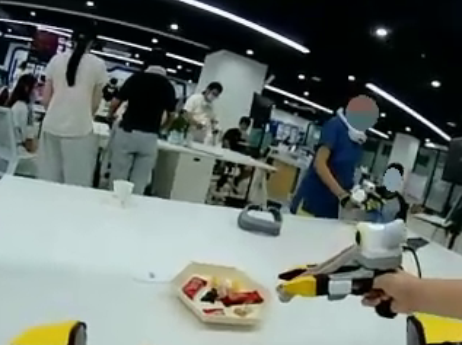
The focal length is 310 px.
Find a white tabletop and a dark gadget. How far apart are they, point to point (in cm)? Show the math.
White tabletop: pixel (42, 255), depth ≈ 55.0 cm
Dark gadget: pixel (258, 217), depth ≈ 115.4 cm
Difference across the image ≈ 49.2 cm
Depth difference = 115.4 − 55.0 = 60.4 cm
Distance = √(difference across the image² + depth difference²) = √(49.2² + 60.4²) = 77.9 cm
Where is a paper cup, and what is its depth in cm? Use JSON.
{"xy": [123, 191], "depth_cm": 98.7}
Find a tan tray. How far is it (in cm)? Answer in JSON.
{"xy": [223, 293], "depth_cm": 61.9}
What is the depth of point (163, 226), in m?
0.945
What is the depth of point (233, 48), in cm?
575.6
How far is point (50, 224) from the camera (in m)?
0.693
